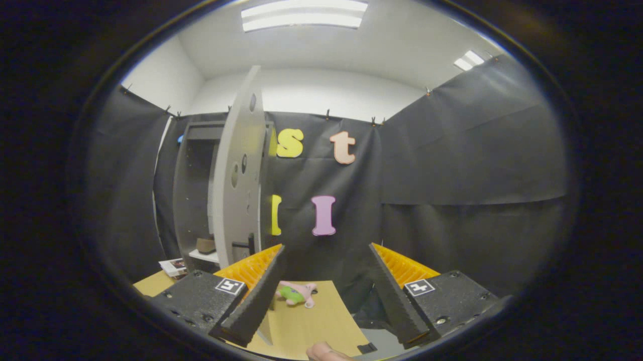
In the real scene, the brown shoe at <206, 245> and the spot at pixel <410, 250> are separated by 42.2 inches, point to point.
In the real scene, the shoe cabinet at <197, 196> and the spot at pixel <278, 94> are separated by 50.9 inches, point to point.
In the real scene, the spot at pixel <381, 278> and the spot at pixel <214, 159> are separated by 37.9 inches, point to point.
